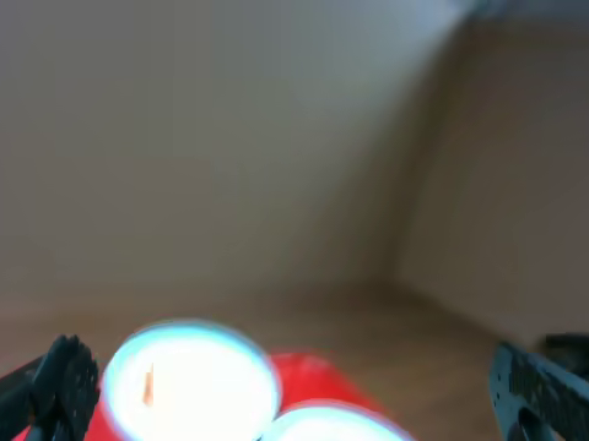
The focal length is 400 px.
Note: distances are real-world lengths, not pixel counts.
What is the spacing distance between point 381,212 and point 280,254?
0.30 metres

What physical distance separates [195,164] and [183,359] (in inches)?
12.28

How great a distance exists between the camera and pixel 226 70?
0.63m

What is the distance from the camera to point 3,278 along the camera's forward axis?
52.8 cm

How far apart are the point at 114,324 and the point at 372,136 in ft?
2.06

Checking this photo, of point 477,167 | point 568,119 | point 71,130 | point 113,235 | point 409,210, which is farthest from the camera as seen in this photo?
point 409,210

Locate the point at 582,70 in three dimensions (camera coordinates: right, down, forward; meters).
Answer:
(0.570, -0.298, 0.786)

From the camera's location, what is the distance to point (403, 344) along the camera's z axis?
713mm

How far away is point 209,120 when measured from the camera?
25.08 inches

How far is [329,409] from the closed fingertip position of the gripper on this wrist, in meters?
0.39

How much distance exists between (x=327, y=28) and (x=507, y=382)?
0.74 metres

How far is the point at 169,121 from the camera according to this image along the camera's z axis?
59.9 cm

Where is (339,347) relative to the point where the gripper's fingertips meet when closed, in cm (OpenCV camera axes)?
(7.4, 17.0, 54.5)

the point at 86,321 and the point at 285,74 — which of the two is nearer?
the point at 86,321

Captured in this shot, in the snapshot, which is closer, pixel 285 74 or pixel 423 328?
pixel 285 74

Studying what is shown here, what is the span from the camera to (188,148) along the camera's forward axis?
0.63 meters

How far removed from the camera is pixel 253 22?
2.063 feet

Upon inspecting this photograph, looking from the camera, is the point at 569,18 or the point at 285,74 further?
the point at 569,18

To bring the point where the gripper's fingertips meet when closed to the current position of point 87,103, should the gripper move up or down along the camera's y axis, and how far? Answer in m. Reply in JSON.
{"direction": "up", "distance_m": 0.190}

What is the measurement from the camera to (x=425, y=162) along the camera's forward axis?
1032mm

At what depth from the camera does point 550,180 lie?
0.82 metres

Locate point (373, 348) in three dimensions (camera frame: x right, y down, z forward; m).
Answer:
(0.132, 0.215, 0.667)

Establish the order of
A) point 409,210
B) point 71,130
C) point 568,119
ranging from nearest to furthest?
point 71,130 → point 568,119 → point 409,210

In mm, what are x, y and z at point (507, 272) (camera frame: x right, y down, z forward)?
(470, 115, 879)

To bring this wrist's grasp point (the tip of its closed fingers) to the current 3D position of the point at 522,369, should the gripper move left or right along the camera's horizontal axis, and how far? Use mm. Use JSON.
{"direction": "right", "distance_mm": 49}

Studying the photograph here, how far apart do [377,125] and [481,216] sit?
1.068 ft
